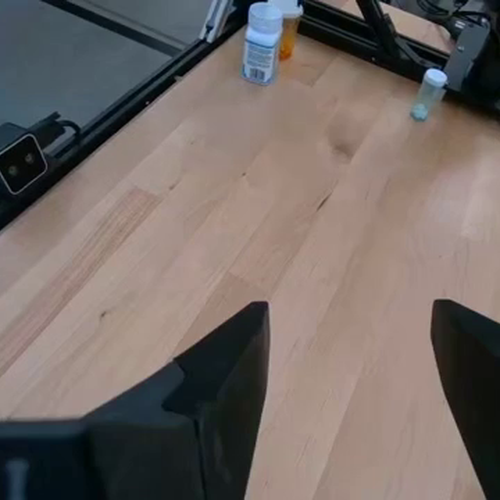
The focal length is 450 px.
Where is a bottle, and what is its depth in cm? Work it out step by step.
Position in the image: (432, 89)
Opposite edges: (421, 120), (438, 70)
Apparent size = sqrt((438 - 421)**2 + (120 - 70)**2) = 53 px
Physical size ~ 6.4 cm
Distance = focal length * physical size / apparent size = 450 * 6.4 / 53 = 54.3 cm
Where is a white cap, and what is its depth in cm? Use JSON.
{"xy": [259, 21], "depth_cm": 51.8}
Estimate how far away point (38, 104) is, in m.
1.645
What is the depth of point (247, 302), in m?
0.390
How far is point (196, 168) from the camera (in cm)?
47.0
